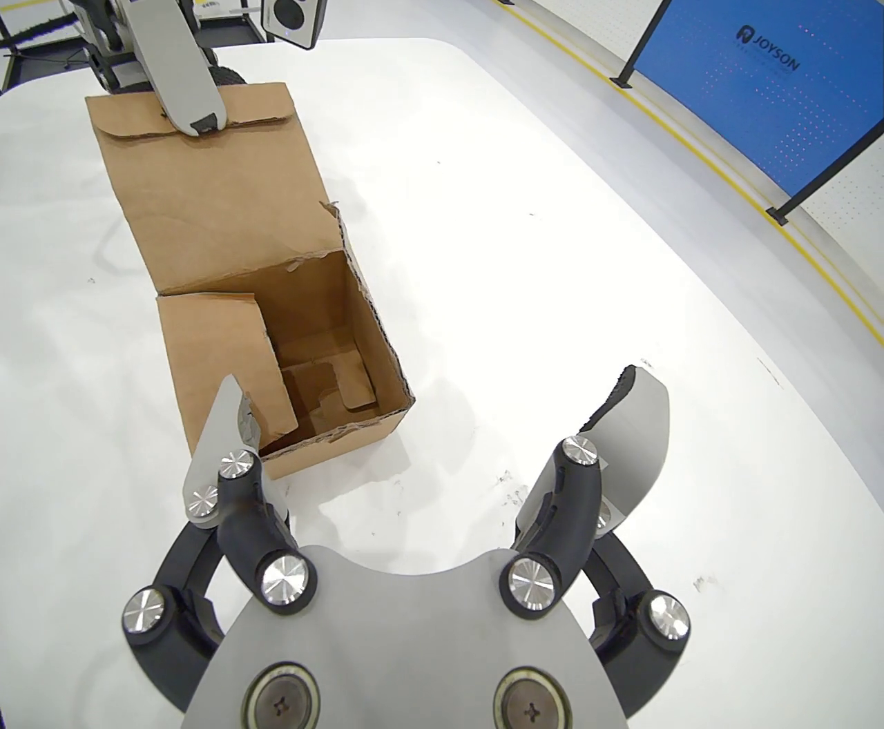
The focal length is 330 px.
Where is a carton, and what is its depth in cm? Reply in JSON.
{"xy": [240, 236], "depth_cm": 14.2}
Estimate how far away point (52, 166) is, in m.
0.263
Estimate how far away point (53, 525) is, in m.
0.165
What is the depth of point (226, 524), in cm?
7.2
